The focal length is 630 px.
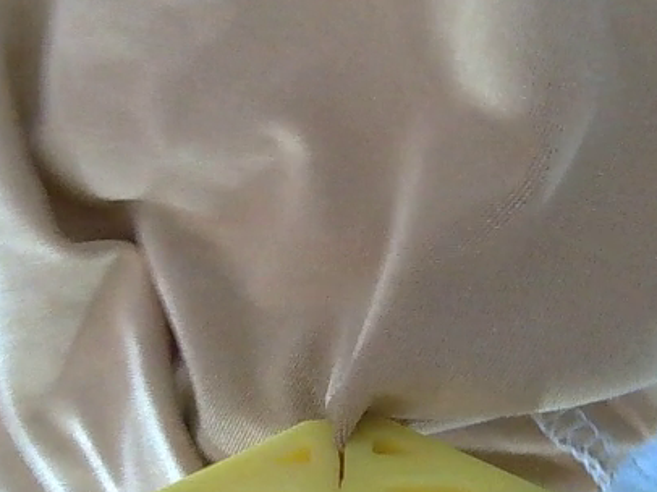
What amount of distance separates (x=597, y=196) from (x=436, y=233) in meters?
0.03

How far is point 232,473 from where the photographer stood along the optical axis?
3.00 inches

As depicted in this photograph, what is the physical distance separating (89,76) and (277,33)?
0.03 meters

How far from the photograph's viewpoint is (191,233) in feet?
0.37

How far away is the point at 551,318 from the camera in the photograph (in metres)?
0.10

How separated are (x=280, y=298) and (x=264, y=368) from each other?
0.49 inches

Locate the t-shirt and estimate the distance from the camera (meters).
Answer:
[298, 148], 0.107 meters

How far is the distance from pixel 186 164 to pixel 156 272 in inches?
0.81

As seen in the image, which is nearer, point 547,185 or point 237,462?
point 237,462

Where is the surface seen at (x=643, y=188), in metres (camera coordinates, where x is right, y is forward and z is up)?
(0.051, 0.101, 0.009)

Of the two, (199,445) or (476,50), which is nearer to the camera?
(476,50)

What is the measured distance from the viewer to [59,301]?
0.391 feet

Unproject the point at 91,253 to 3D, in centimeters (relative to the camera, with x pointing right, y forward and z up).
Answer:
(-4.3, 11.6, -0.1)

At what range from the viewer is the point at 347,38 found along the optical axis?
0.10 meters

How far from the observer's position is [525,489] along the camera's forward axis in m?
0.07

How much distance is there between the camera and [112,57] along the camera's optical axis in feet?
0.35

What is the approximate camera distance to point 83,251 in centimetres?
11.5
